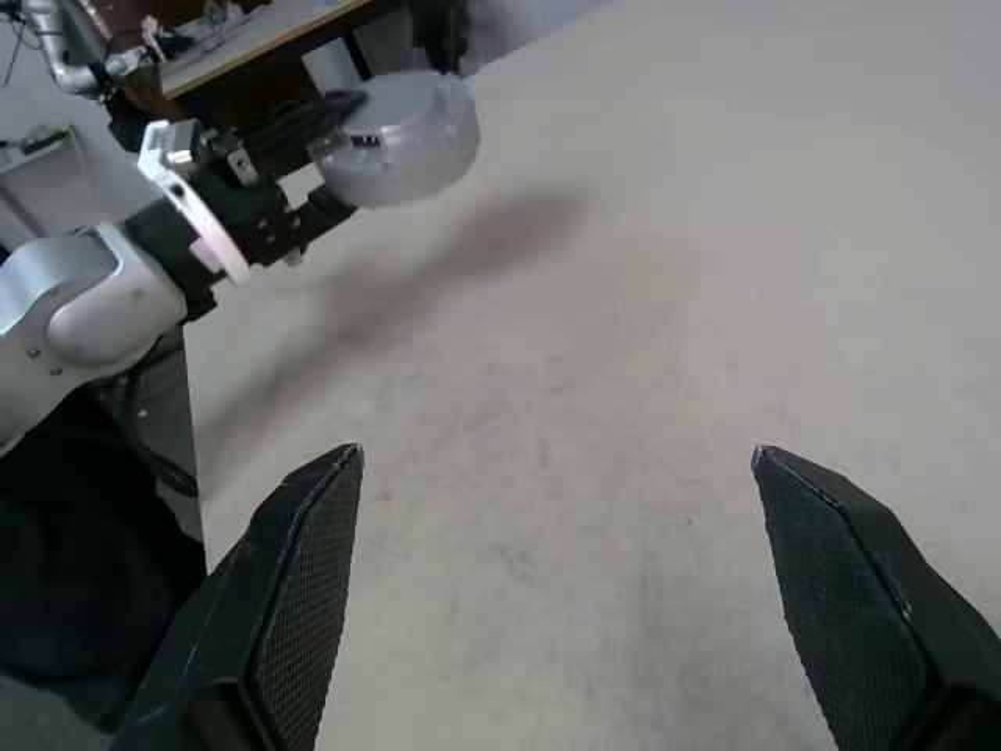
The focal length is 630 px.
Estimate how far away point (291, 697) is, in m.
0.068
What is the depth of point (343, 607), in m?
0.090
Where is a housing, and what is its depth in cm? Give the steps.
Pixel: (393, 138)
Endpoints: (310, 153), (478, 125)
Apparent size = sqrt((478 - 310)^2 + (153 - 125)^2) = 170 px
Real size ≈ 7.9 cm
Depth = focal length * real size / apparent size = 630 * 7.9 / 170 = 29.3 cm
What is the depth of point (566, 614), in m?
0.199
